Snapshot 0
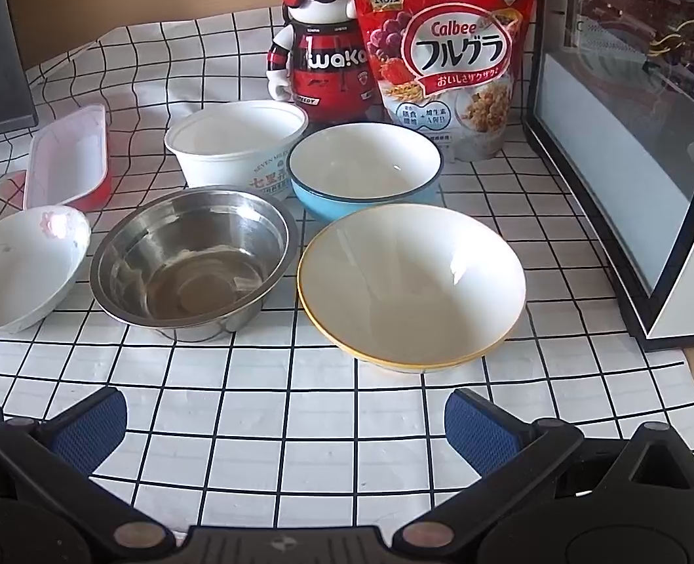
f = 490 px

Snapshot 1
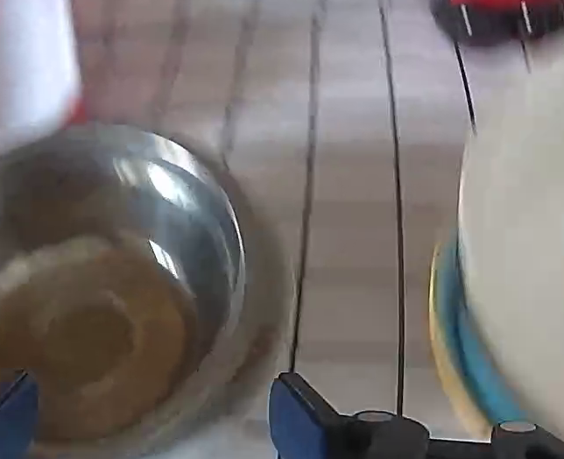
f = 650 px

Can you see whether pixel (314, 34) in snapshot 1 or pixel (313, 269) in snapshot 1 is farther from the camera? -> pixel (314, 34) in snapshot 1
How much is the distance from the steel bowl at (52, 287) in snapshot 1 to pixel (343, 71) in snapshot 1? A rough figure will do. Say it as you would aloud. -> twenty-two centimetres
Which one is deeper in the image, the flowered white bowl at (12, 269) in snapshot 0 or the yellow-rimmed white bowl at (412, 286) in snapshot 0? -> the flowered white bowl
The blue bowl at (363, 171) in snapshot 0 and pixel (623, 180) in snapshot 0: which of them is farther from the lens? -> the blue bowl at (363, 171) in snapshot 0
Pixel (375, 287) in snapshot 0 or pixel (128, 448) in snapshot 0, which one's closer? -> pixel (128, 448) in snapshot 0
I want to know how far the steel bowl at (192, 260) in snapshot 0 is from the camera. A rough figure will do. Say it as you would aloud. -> forty-four centimetres
